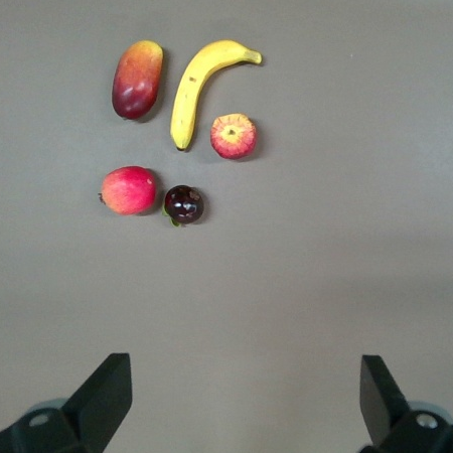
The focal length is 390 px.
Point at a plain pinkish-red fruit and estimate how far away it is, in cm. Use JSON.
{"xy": [129, 188], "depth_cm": 57.8}
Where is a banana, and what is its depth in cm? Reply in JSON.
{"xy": [220, 54], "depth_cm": 58.6}
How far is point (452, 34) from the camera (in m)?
0.604
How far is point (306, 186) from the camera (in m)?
0.632
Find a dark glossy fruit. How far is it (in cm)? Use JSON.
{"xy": [182, 202], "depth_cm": 59.0}
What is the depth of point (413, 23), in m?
0.604
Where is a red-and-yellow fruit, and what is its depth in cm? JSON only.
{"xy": [136, 83], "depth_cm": 57.2}
